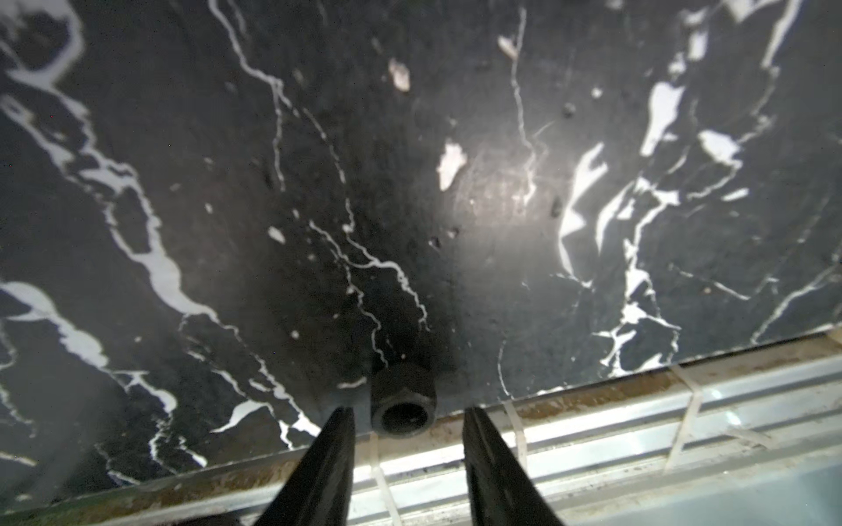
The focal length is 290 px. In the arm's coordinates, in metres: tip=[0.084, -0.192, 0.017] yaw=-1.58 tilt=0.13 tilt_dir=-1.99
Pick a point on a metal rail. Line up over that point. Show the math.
Metal rail: pixel (637, 410)
Spot straight below the gripper: (411, 416)
Error right in the picture ~ 0.095 m
Error up in the picture ~ -0.023 m, ignoring height (the point only appears above the landing spot because of the viewpoint)
Picture right, in the arm's axes = (cos(yaw), sin(yaw)) = (cos(-1.58), sin(-1.58)) = (-0.009, -1.000)
Picture up, in the arm's axes = (-sin(yaw), cos(yaw)) = (1.000, -0.009)
Move = error right * picture right + error up * picture up = 0.095 * (-0.009, -1.000) + (-0.023) * (1.000, -0.009) = (-0.024, -0.095) m
New position = tip + move = (0.084, -0.192) + (-0.024, -0.095) = (0.060, -0.287) m
Distance to move = sqrt((-0.024)**2 + (-0.095)**2) = 0.098 m
Lined up before the move (within 0.02 m)? 0.098 >= 0.02, so no
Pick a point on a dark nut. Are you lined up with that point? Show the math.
Dark nut: pixel (403, 400)
Spot straight below the gripper: (411, 416)
Error right in the picture ~ -0.003 m
Error up in the picture ~ 0.010 m
Picture right, in the arm's axes = (cos(yaw), sin(yaw)) = (cos(-1.58), sin(-1.58)) = (-0.009, -1.000)
Picture up, in the arm's axes = (-sin(yaw), cos(yaw)) = (1.000, -0.009)
Move = error right * picture right + error up * picture up = -0.003 * (-0.009, -1.000) + 0.010 * (1.000, -0.009) = (0.010, 0.003) m
New position = tip + move = (0.084, -0.192) + (0.010, 0.003) = (0.094, -0.189) m
Distance to move = sqrt(0.010**2 + 0.003**2) = 0.010 m
Lined up (within 0.02 m)? 0.010 < 0.02, so yes
